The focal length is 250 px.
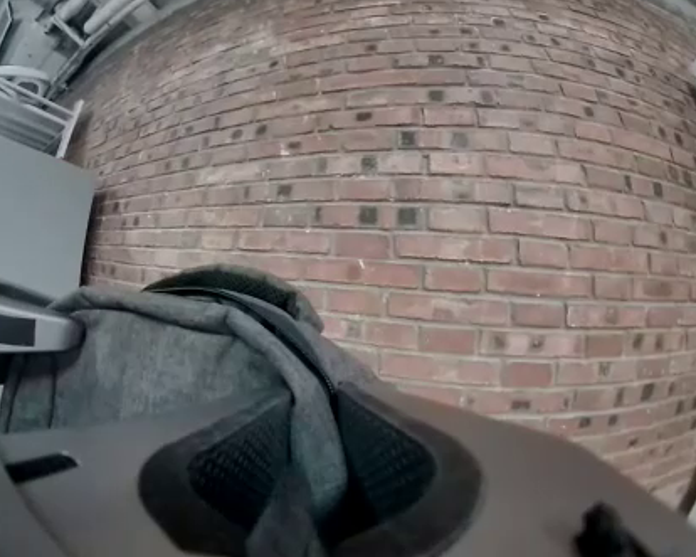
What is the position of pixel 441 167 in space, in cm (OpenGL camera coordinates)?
(20.2, 23.1, -50.1)

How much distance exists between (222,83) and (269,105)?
247mm

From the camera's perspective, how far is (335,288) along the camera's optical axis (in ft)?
1.745

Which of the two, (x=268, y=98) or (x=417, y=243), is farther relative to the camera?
(x=268, y=98)

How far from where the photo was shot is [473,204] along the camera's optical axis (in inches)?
19.32

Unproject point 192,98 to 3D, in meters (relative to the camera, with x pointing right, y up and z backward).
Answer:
(-0.519, 0.615, -0.647)

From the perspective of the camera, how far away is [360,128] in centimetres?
53.5

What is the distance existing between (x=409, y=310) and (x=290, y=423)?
0.427m

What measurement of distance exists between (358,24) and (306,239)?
67.2 cm

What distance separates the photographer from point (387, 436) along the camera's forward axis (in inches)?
3.13

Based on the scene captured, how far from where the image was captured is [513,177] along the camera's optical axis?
47.3 cm

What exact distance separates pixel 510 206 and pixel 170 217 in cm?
87.5

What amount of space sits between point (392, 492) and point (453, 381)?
46.8 cm

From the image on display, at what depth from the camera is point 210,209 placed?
601mm

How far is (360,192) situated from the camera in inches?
20.83

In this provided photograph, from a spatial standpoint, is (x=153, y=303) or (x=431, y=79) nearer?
(x=153, y=303)

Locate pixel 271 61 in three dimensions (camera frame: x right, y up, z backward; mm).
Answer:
(-216, 658, -593)

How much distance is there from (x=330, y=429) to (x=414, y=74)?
721mm

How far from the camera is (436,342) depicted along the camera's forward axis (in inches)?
19.37

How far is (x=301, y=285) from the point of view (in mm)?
545

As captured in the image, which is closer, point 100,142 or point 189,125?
point 189,125

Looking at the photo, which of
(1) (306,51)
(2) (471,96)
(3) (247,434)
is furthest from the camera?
(1) (306,51)

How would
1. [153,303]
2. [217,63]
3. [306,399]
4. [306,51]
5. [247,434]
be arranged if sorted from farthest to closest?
[217,63]
[306,51]
[153,303]
[306,399]
[247,434]
